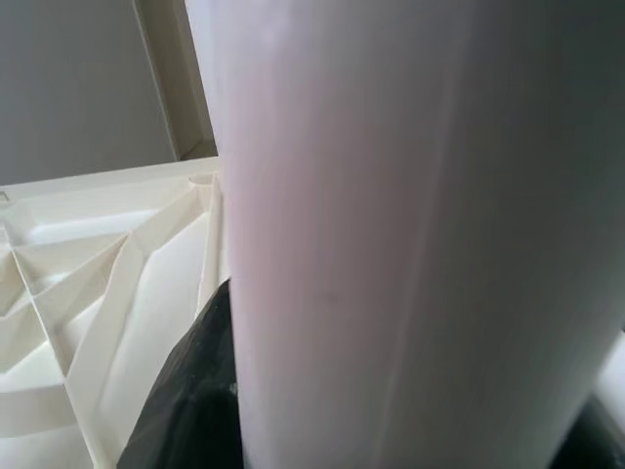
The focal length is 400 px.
Tell me the distance from the viewpoint to the spot at pixel (119, 333). Roughly is fine.
=> The depth is 13 inches.
Which is nearer in depth, the spot at pixel (334, 240) or the spot at pixel (181, 348)?
=> The spot at pixel (334, 240) is the nearer one.
how much deeper in the frame is the spot at pixel (252, 138) than the spot at pixel (526, 106)
Roughly is fine.
=> I'd say 1 inch.
